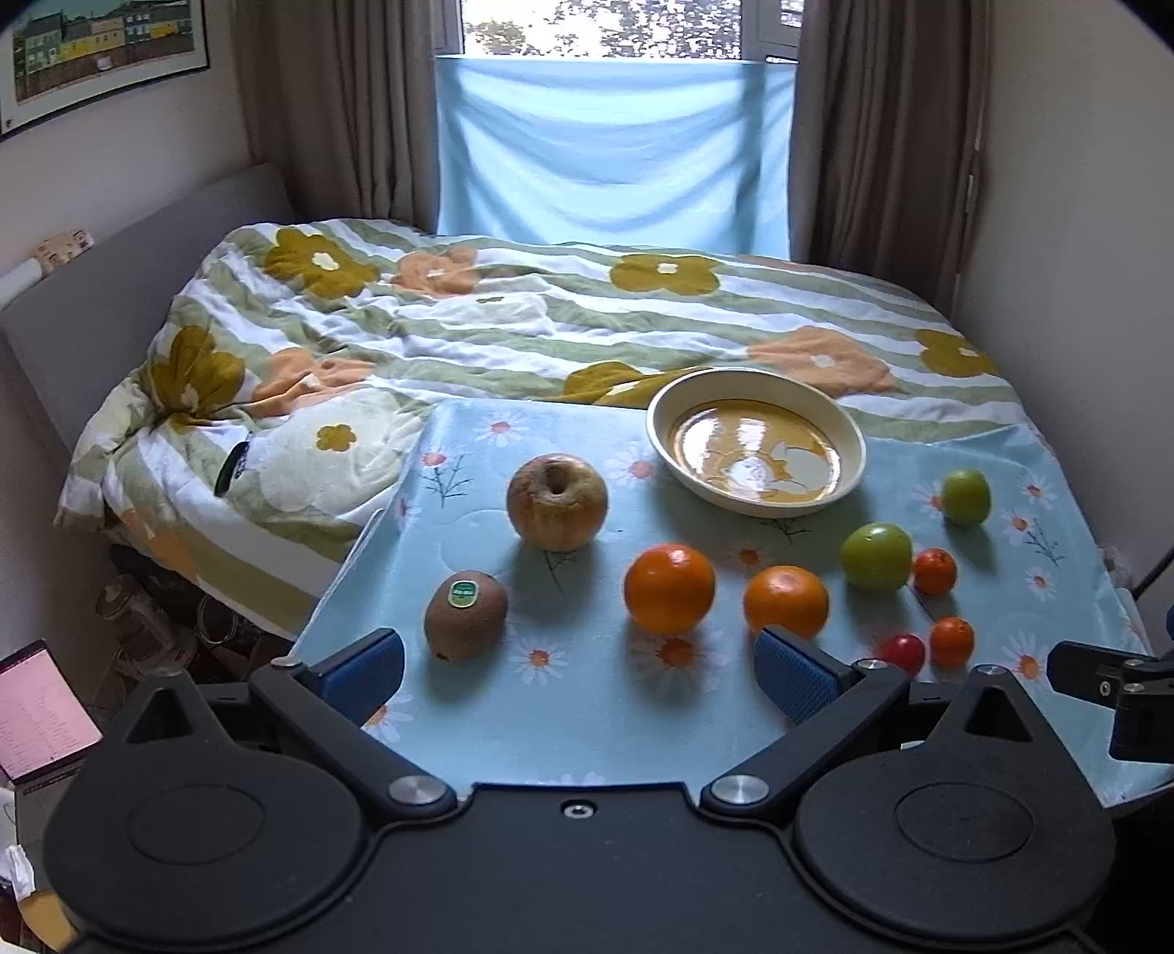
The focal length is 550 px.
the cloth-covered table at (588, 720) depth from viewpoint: 31.6cm
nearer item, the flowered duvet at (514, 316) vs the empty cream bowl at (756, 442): the empty cream bowl
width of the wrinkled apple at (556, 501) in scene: 7.1cm
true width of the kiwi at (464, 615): 5.1cm
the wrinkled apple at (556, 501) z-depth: 37.3cm
